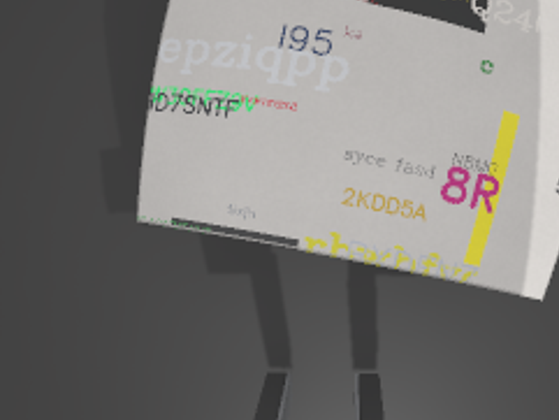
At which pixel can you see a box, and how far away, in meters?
(374, 89), 0.071 meters

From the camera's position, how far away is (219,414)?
12.6 cm

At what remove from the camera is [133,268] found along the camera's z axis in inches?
4.76

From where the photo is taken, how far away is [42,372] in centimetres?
13.7

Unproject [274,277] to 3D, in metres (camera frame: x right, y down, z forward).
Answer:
(-0.001, 0.019, 0.114)

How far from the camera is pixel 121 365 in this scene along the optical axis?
0.129 m

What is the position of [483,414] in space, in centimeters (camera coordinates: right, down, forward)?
(6.6, 6.5, 11.1)

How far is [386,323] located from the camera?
11.1cm

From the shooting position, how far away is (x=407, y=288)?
109mm

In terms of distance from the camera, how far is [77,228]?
12.2 centimetres

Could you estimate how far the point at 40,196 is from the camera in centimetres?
12.2
